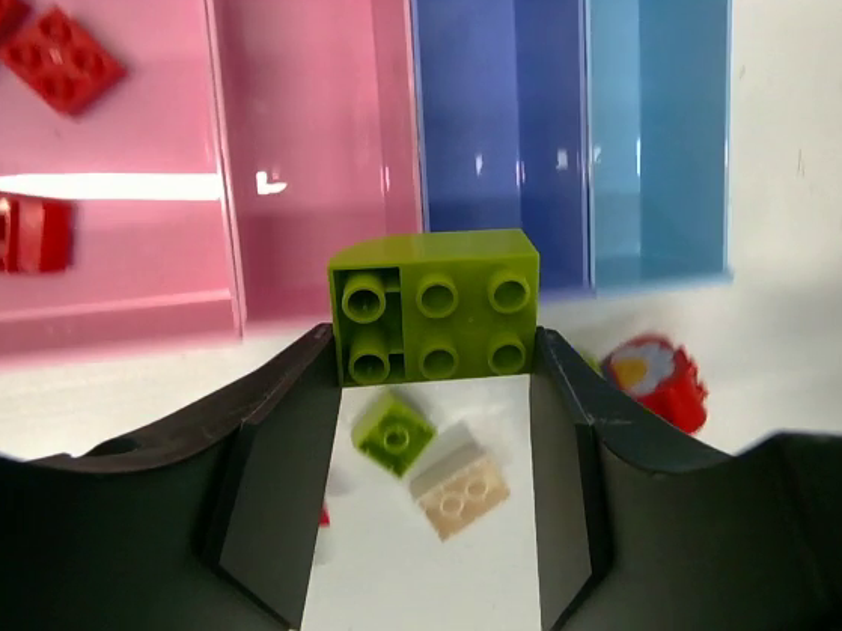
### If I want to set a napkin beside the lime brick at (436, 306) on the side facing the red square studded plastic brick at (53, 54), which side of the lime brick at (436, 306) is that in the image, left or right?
left

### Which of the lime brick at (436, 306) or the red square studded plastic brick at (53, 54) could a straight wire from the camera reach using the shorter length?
the lime brick

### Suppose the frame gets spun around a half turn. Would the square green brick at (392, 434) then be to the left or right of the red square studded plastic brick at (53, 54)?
left

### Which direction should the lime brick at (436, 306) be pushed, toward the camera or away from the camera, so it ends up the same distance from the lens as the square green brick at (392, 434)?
away from the camera

